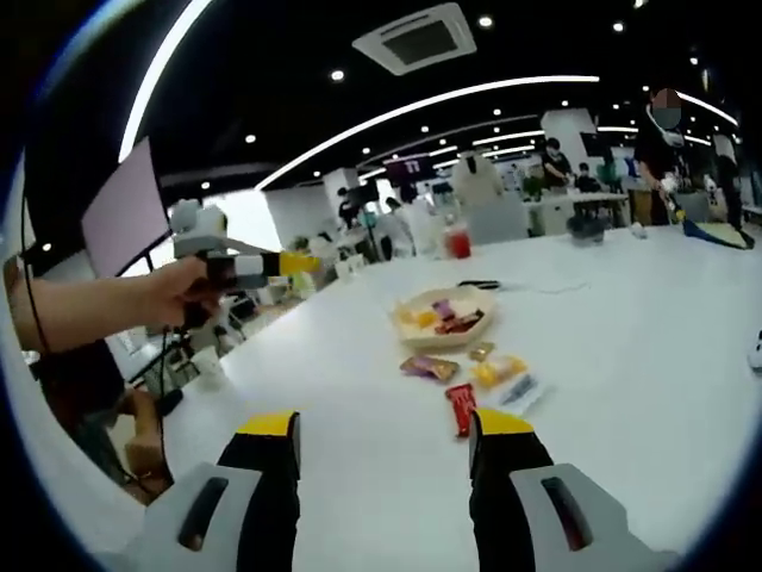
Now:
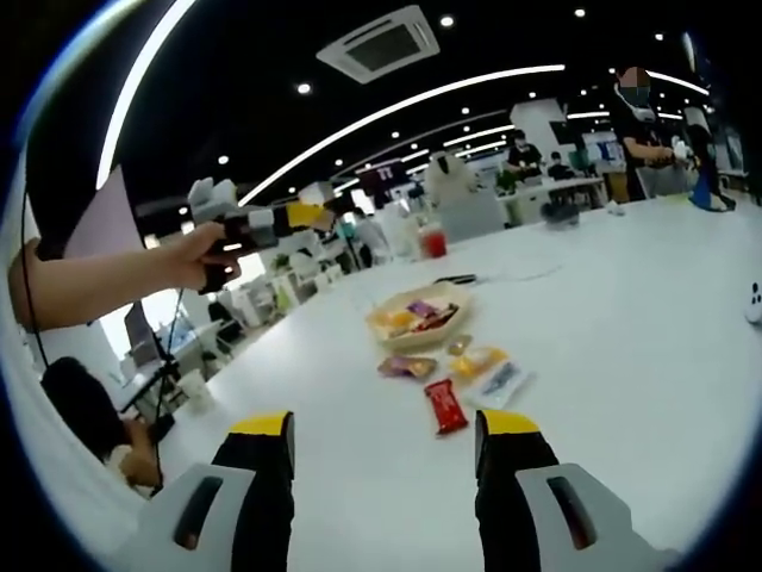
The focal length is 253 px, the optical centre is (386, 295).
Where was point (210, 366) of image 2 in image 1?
[222, 341]
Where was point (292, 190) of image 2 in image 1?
[317, 173]
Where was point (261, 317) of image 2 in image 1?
[274, 297]
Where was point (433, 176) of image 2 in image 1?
[461, 175]
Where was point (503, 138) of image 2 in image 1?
[531, 143]
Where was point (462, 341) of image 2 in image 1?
[485, 347]
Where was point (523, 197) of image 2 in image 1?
[548, 205]
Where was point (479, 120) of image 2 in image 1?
[509, 123]
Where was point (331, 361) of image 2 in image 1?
[351, 353]
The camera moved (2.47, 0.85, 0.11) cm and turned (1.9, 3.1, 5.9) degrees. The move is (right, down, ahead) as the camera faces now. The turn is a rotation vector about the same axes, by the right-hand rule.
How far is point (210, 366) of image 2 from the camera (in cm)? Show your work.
In image 1: (222, 341)
Lens distortion: too large to triangulate
Estimated depth ≈ 189.6 cm
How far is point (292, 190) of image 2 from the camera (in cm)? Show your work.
In image 1: (317, 173)
Lens distortion: too large to triangulate
Estimated depth ≈ 520.0 cm
